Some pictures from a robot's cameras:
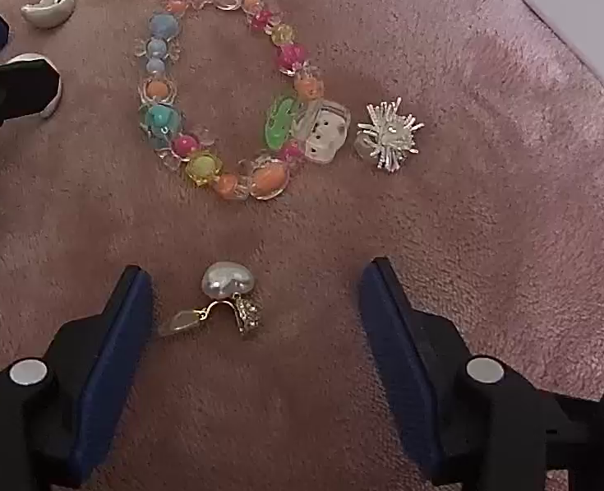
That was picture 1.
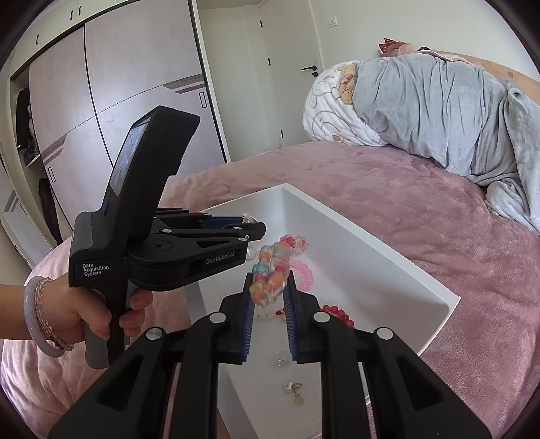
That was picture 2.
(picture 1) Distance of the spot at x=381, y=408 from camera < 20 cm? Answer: Yes
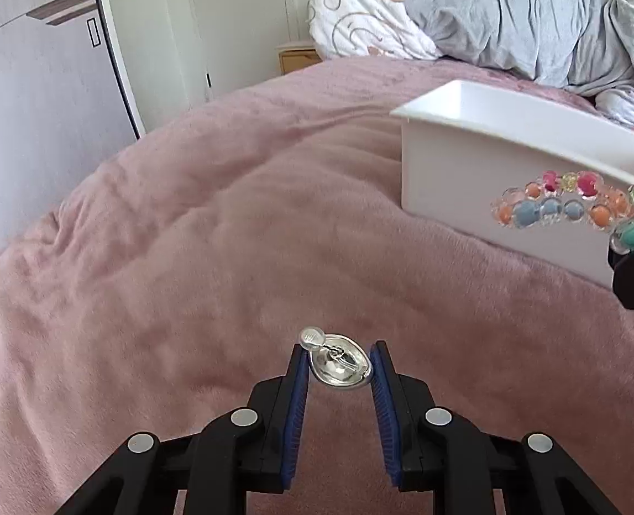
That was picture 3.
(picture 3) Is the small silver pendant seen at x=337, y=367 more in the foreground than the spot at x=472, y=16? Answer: Yes
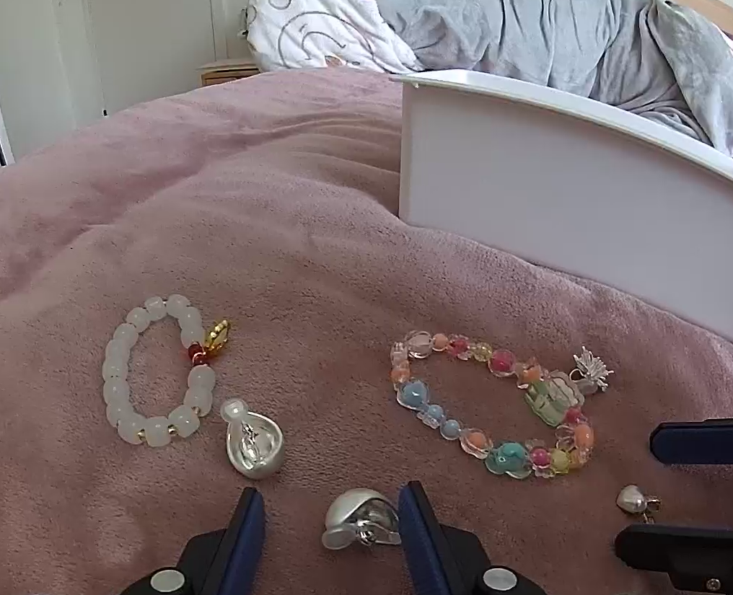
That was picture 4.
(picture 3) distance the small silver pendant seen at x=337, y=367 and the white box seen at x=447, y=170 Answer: Approximately 19.2 cm.
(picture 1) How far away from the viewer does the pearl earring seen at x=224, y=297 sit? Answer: Maybe 12.5 cm.
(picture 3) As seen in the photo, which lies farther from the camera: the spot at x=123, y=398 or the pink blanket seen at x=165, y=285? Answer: The pink blanket seen at x=165, y=285.
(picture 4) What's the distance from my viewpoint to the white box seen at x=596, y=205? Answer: Close to 22.0 cm.
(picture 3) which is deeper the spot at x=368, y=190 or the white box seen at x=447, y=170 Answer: That would be the spot at x=368, y=190.
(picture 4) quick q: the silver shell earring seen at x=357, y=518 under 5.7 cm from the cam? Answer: No
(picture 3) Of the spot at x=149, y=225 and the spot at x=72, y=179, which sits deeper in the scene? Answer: The spot at x=72, y=179 is the more distant one.
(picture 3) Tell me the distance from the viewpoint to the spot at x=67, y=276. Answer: 25.0 cm or so.
